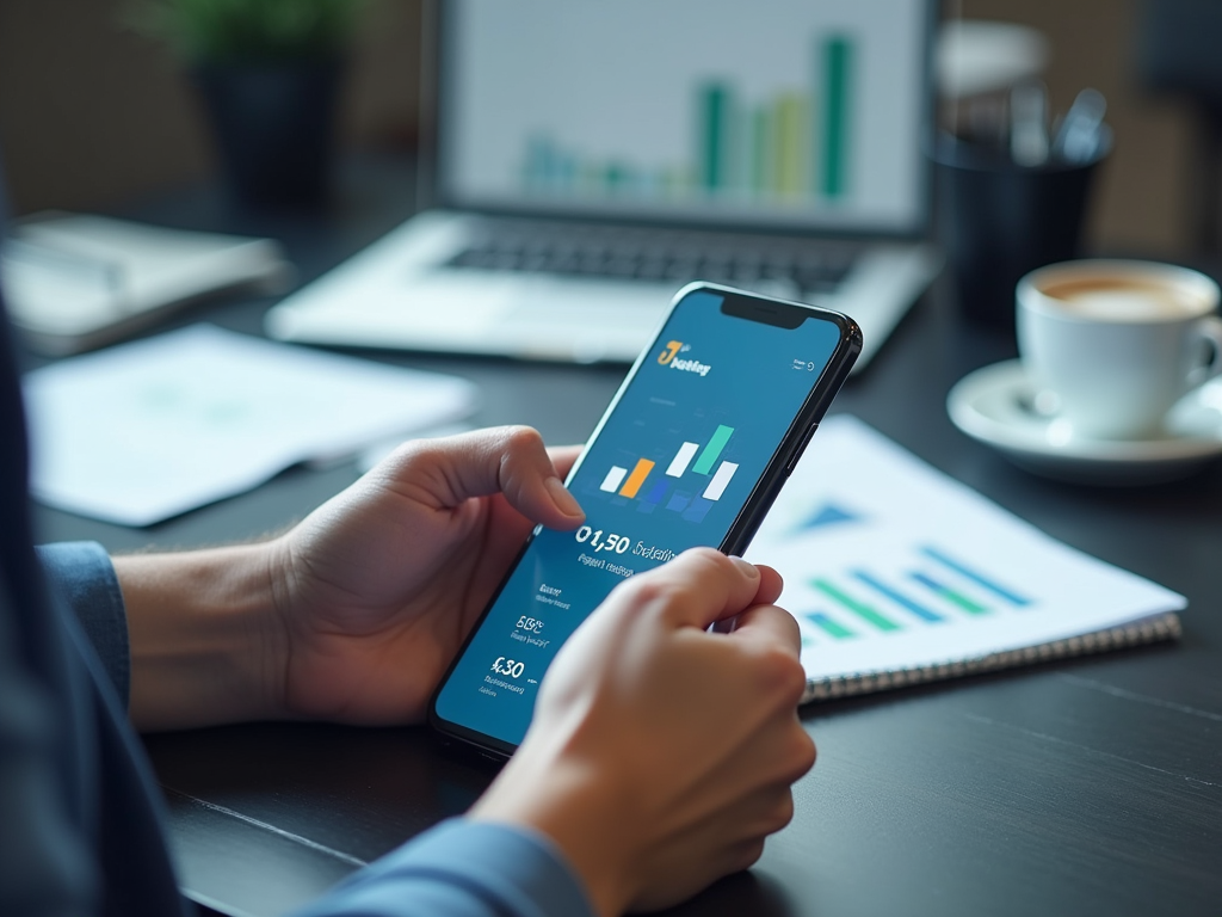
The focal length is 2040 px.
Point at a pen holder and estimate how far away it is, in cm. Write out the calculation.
Location: (1005, 220)
Edges: (968, 318), (1026, 166)
Apparent span = √((1026 - 968)² + (318 - 166)²) = 163 px
True span ≈ 9.4 cm
Distance from the camera = focal length · true span / apparent span = 2040 · 9.4 / 163 = 117.6 cm
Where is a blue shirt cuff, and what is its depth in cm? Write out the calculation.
Location: (93, 603)
Edges: (65, 542), (125, 706)
Apparent span = √((125 - 65)² + (706 - 542)²) = 175 px
True span ≈ 7.1 cm
Distance from the camera = focal length · true span / apparent span = 2040 · 7.1 / 175 = 82.8 cm
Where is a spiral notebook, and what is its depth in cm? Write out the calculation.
Location: (933, 573)
Edges: (761, 529), (1176, 635)
Apparent span = √((1176 - 761)² + (635 - 529)²) = 428 px
True span ≈ 18.8 cm
Distance from the camera = focal length · true span / apparent span = 2040 · 18.8 / 428 = 89.6 cm
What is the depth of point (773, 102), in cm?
129.1
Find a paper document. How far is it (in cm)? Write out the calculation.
Location: (210, 417)
Edges: (31, 447), (474, 388)
Apparent span = √((474 - 31)² + (447 - 388)²) = 447 px
True span ≈ 24.0 cm
Distance from the camera = focal length · true span / apparent span = 2040 · 24.0 / 447 = 109.5 cm
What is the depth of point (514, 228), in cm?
135.5
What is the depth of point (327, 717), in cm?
82.0
